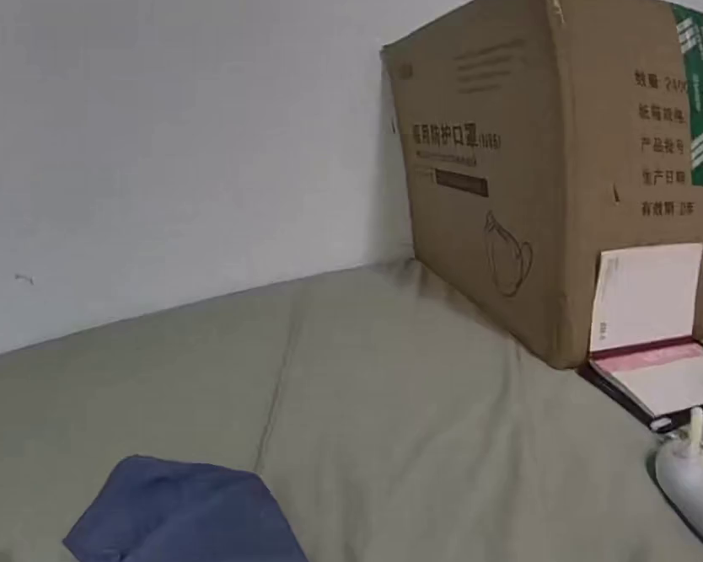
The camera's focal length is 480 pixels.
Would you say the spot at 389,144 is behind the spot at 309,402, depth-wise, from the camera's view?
Yes

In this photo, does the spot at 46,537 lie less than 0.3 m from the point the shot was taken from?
No

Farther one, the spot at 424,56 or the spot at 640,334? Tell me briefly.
the spot at 424,56

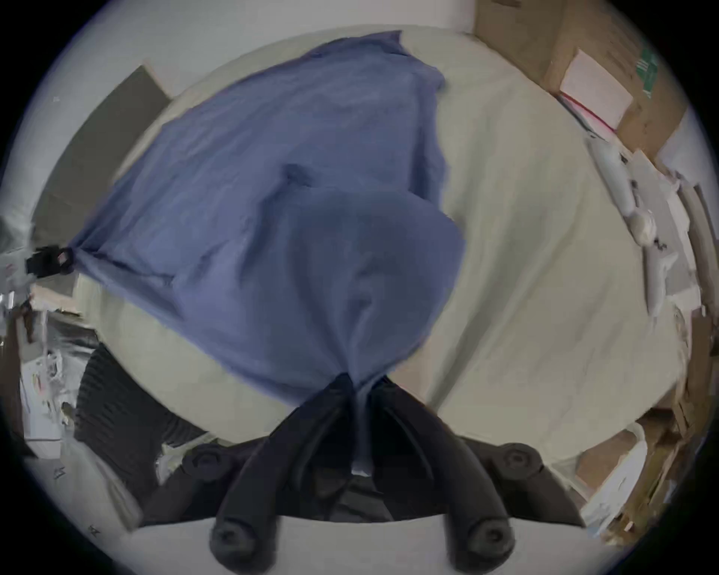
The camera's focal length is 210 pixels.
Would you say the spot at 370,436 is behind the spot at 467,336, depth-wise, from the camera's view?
No

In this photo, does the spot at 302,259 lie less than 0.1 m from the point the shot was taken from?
No

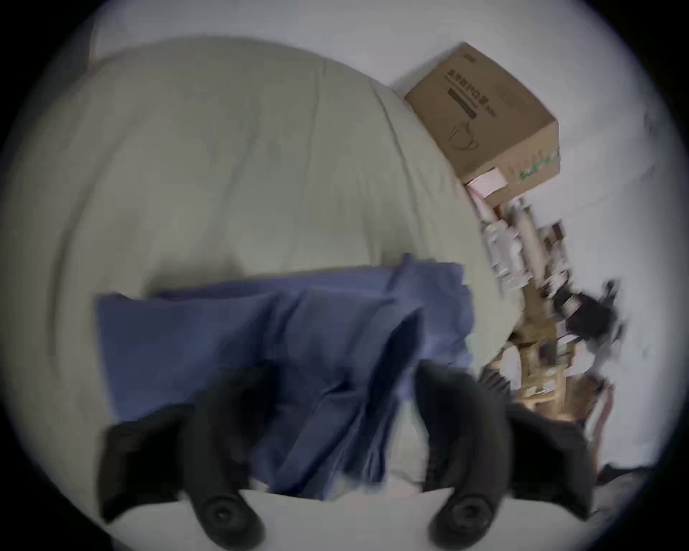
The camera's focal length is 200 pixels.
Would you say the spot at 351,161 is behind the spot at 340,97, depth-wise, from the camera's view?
No

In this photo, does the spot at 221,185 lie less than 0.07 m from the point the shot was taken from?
No

